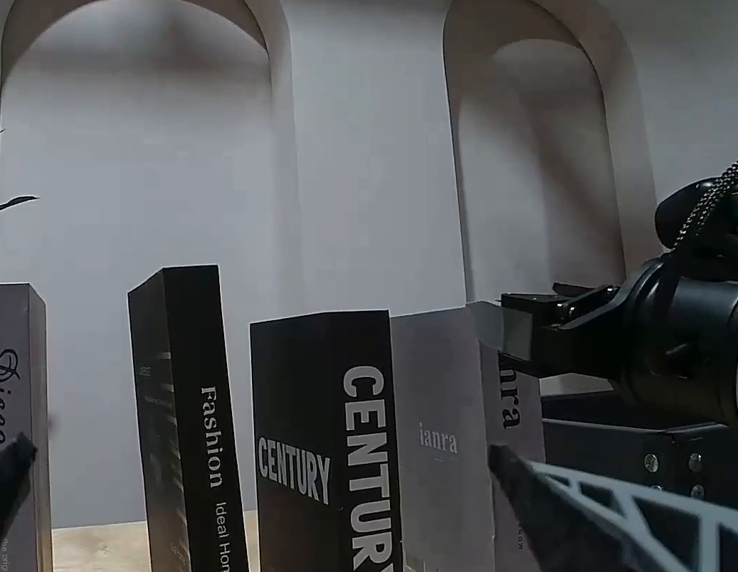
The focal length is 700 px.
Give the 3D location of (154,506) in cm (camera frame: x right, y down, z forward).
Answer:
(-15.4, 16.3, 49.0)

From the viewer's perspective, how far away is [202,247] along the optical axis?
1919mm

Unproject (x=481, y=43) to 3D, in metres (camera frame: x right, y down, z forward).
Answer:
(0.405, -0.845, 2.423)

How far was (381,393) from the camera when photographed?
45.6 centimetres

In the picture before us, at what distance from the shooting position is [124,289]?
182.2cm

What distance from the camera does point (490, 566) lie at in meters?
0.451

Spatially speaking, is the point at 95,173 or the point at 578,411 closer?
the point at 578,411

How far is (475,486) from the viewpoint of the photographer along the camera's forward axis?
0.465m

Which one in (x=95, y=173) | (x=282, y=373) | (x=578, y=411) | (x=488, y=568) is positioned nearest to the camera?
(x=488, y=568)

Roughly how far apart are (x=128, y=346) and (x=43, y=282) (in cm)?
28.6

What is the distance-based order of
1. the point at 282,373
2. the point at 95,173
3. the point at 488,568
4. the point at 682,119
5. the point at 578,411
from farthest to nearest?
the point at 682,119 > the point at 95,173 > the point at 578,411 > the point at 282,373 > the point at 488,568

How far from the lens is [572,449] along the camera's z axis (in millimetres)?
536

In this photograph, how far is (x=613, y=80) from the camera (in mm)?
2534

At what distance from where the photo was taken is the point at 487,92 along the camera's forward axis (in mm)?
2407

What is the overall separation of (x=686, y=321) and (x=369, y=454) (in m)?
0.210

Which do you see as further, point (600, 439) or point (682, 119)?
point (682, 119)

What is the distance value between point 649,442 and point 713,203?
201 millimetres

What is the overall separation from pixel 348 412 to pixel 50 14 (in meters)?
1.846

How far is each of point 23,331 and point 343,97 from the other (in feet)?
5.588

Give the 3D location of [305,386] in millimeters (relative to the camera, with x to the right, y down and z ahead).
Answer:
(-40, 67, 460)

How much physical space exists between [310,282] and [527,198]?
37.32 inches

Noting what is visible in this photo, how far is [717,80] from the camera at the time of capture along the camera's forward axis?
2608 millimetres

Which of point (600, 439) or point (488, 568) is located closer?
point (488, 568)
